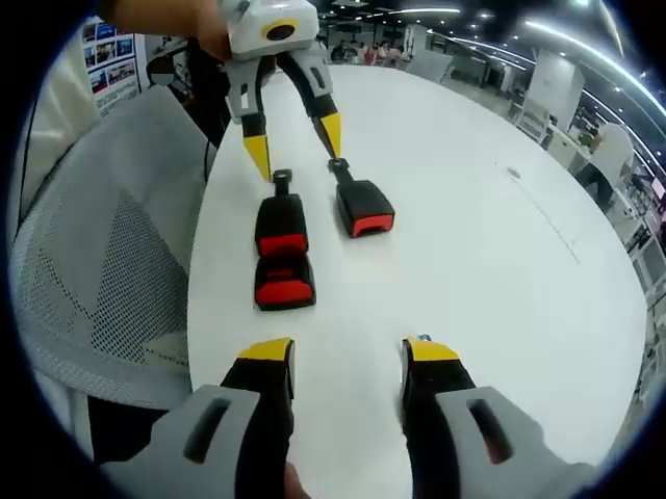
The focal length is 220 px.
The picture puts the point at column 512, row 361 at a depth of 6 inches.
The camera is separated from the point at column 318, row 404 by 6 inches.
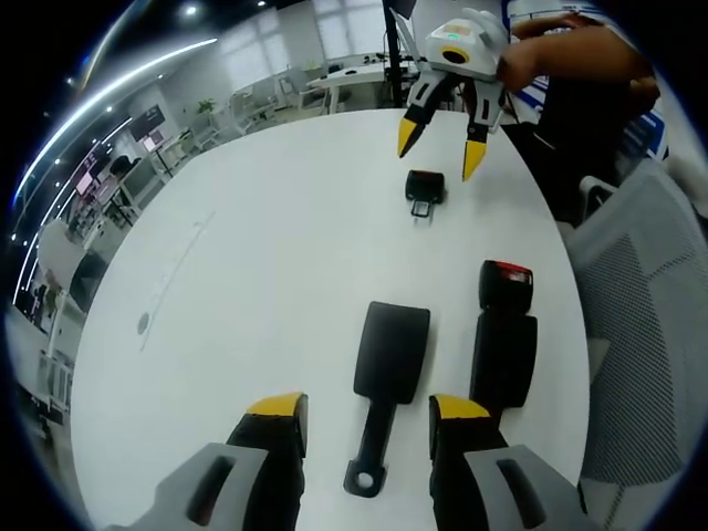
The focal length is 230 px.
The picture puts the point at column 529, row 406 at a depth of 6 inches.
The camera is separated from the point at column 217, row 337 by 9 inches.
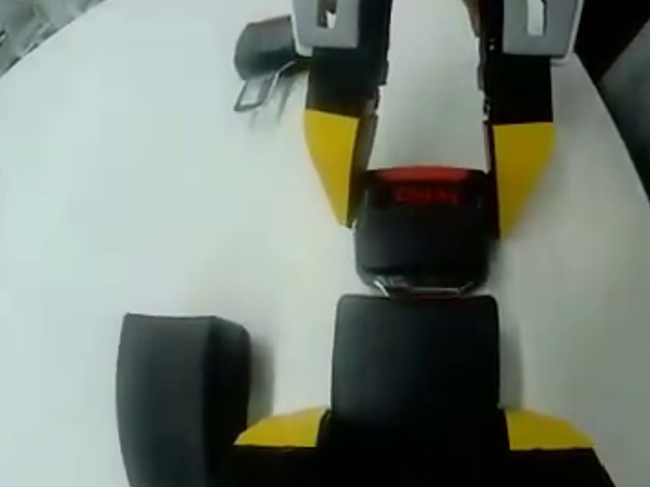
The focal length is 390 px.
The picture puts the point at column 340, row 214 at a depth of 6 inches.
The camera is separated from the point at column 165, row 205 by 8 inches.
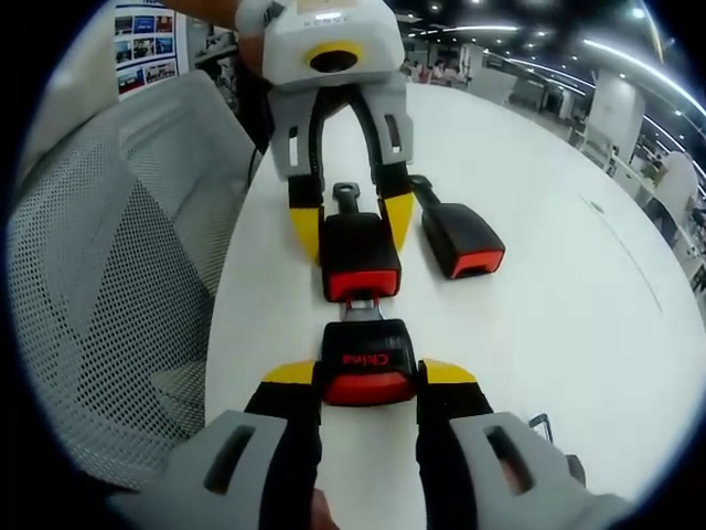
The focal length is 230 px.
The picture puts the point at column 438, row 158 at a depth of 13 inches.
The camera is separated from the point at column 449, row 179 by 11 inches.
